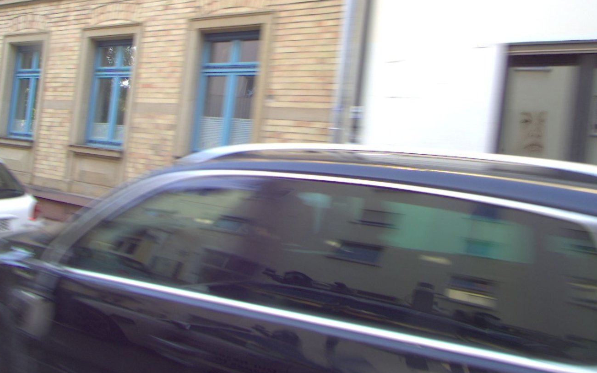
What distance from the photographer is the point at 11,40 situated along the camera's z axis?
8.23 m

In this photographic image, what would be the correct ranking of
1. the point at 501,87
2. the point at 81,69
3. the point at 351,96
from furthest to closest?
1. the point at 81,69
2. the point at 351,96
3. the point at 501,87

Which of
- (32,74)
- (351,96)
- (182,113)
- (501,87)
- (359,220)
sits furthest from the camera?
(32,74)

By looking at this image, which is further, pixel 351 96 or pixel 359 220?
pixel 351 96

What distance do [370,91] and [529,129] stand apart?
18.1 feet

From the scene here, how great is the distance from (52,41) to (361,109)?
234 inches

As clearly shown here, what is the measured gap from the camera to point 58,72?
7.58 meters

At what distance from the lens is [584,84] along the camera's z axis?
15.2 feet

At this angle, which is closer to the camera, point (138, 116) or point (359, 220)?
point (359, 220)

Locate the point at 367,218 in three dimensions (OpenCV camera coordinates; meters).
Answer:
(0.22, 0.10, 1.50)

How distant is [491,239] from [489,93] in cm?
378

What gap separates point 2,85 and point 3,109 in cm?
45

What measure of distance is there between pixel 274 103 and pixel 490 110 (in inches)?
96.3

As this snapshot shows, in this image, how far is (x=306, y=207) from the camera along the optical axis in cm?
158

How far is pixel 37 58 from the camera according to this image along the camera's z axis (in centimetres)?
824

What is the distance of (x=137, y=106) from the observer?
22.2ft

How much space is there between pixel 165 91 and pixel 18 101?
13.9 ft

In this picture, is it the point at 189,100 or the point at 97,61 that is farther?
the point at 97,61

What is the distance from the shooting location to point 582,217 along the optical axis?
1.25m

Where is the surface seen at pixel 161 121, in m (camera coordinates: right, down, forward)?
(-2.06, -0.94, 6.57)

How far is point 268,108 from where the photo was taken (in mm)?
5819

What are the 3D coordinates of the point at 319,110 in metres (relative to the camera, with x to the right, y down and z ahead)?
(0.23, -0.89, 5.53)

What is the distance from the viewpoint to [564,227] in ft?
4.27
